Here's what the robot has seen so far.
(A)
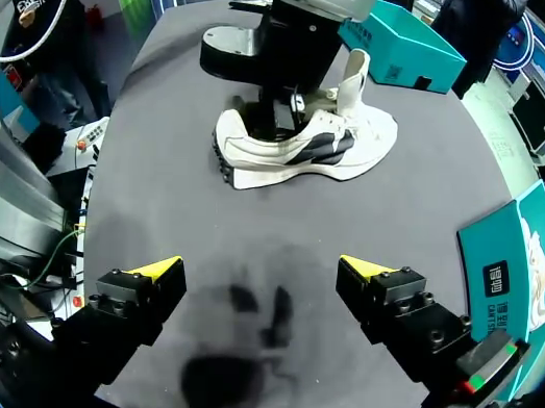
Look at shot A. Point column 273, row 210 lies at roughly 11.7 inches from the camera.
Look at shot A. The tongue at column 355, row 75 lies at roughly 7.4 inches from the camera.
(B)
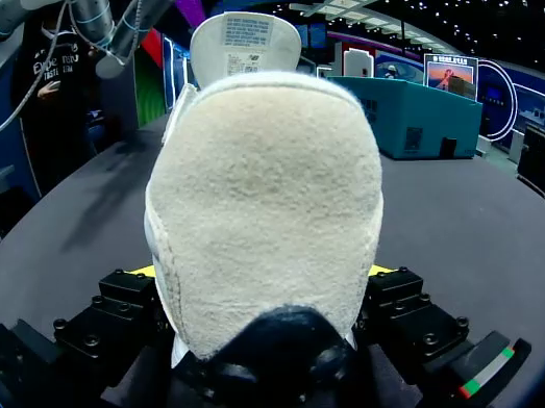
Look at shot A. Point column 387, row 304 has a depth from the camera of 2.7 inches.
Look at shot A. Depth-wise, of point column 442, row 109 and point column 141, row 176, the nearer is point column 141, row 176.
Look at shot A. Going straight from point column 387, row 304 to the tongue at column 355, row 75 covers 8.3 inches.
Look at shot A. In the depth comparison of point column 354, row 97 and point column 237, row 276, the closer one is point column 354, row 97.
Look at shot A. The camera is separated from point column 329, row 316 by 9.8 inches.
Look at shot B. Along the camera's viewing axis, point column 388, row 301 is 2.7 inches out.
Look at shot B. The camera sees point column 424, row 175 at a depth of 11.4 inches.
